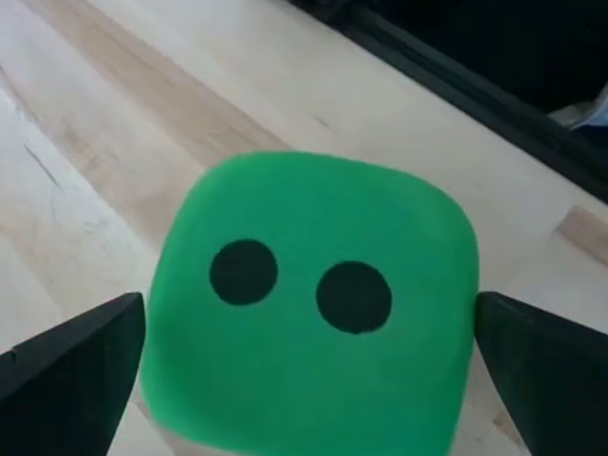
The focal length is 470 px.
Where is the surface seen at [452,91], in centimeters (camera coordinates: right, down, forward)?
(6.9, -6.3, 22.2)

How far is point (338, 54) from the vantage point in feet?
0.776

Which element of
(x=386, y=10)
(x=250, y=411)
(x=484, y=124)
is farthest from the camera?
(x=386, y=10)

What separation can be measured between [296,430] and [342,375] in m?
0.016

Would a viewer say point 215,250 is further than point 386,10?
No

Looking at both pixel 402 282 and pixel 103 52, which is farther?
pixel 103 52

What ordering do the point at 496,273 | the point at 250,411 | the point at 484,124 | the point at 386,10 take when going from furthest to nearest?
the point at 386,10, the point at 484,124, the point at 496,273, the point at 250,411

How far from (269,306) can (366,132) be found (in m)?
0.128

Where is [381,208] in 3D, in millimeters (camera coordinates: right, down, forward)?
(19, -5, 119)

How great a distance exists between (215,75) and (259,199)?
140 mm

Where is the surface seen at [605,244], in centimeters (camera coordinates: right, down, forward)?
(11.8, 0.7, 19.1)

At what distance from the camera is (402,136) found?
0.216 m

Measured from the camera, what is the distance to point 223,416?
11.0 cm

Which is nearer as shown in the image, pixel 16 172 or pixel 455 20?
pixel 16 172

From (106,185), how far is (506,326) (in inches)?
7.33

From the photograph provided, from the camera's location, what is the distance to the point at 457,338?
112 millimetres

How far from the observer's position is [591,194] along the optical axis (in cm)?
19.9

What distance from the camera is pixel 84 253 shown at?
8.13 inches

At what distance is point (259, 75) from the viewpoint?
0.773ft

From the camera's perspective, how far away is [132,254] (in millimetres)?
204

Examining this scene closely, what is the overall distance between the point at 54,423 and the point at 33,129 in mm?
214

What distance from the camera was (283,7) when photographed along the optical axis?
0.823ft

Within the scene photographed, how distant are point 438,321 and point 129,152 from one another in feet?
0.568
